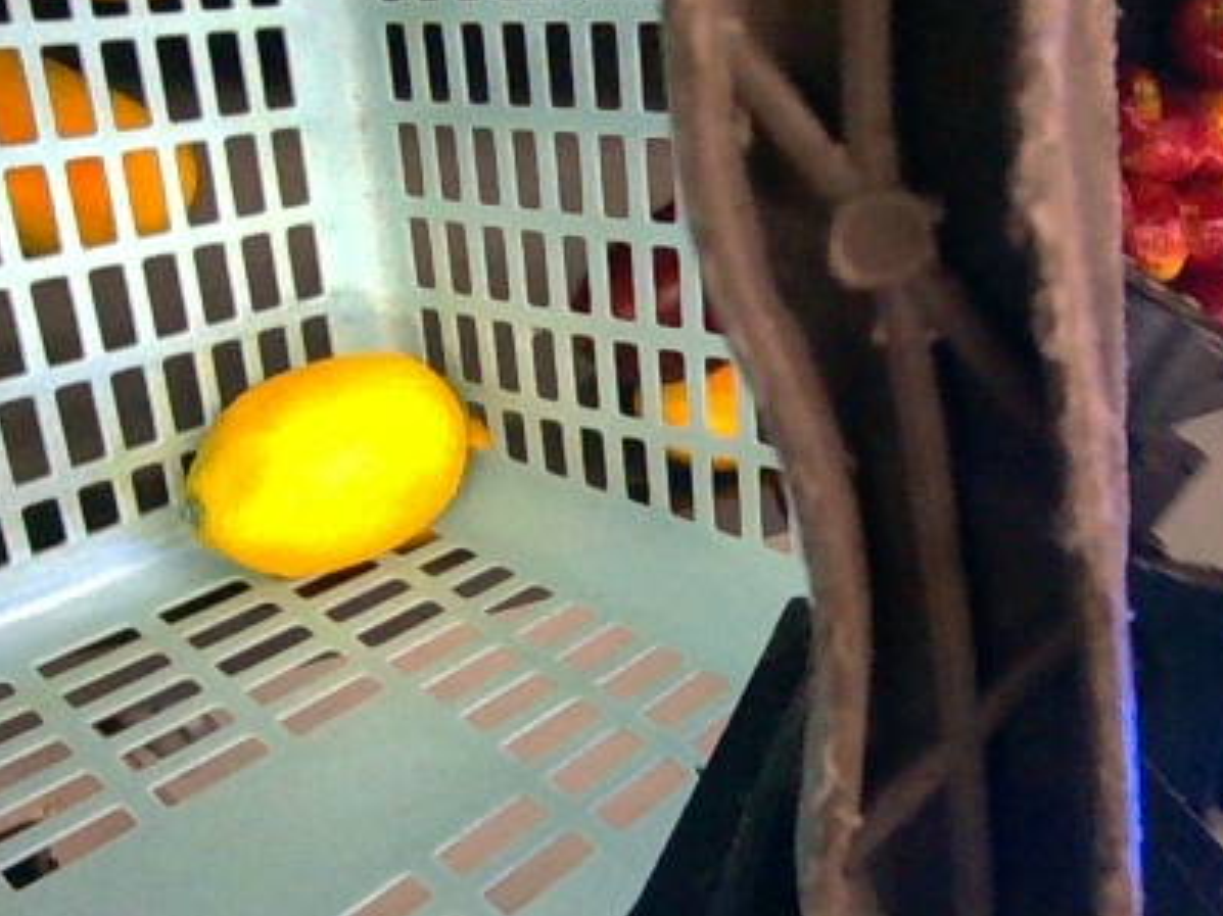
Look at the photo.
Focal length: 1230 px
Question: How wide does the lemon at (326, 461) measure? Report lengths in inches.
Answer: 3.0 in

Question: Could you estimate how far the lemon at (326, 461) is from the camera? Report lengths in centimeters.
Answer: 32.1 cm

